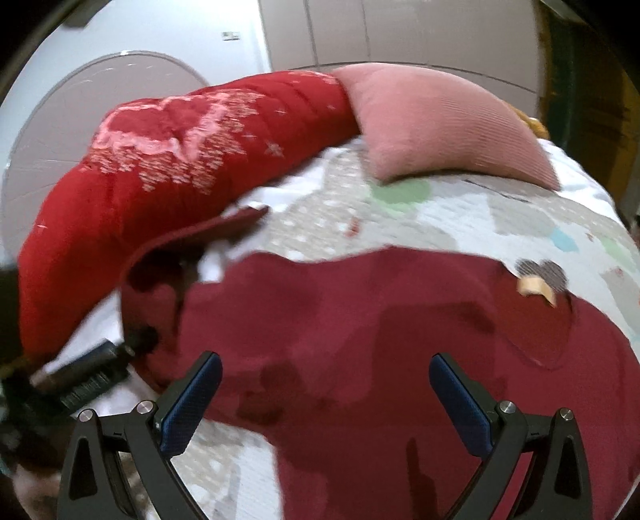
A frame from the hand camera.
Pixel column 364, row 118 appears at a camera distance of thirty-three centimetres.
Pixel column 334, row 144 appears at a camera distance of forty-six centimetres.
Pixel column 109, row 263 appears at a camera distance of twenty-two centimetres.
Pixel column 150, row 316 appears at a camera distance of sixteen centimetres.
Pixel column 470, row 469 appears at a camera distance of ten centimetres.
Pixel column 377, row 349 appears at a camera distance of seventeen centimetres.
